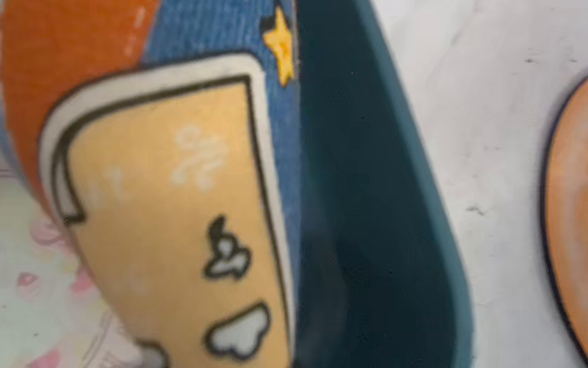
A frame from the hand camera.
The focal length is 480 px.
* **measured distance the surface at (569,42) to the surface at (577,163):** 0.08 meters
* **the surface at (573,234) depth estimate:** 0.29 meters
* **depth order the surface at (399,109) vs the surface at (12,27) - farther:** the surface at (399,109)
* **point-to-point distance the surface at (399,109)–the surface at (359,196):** 0.05 meters
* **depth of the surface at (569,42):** 0.31 meters
